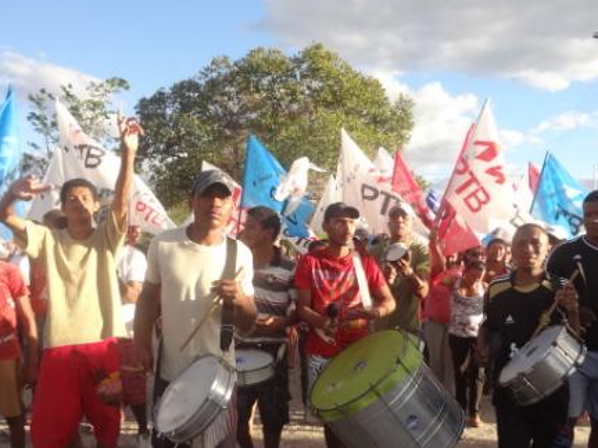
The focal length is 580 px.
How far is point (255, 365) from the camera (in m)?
4.145
